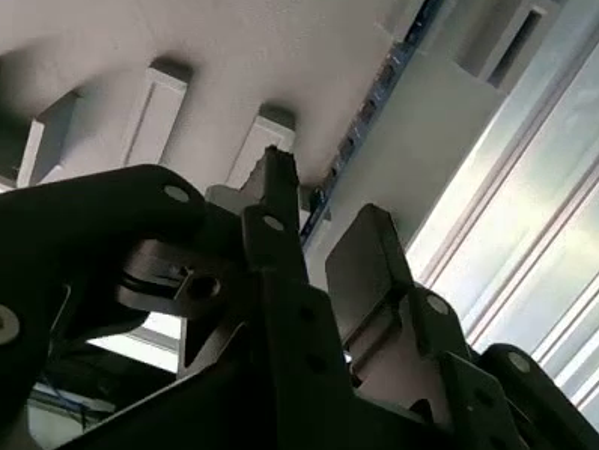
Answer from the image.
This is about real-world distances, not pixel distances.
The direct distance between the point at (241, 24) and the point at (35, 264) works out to 17.7 centimetres.
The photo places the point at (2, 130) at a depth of 24.9 centimetres.
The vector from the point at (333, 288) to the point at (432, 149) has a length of 12.7 centimetres.
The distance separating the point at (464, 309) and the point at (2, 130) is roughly 23.5 centimetres.
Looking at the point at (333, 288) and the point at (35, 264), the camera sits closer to the point at (35, 264).
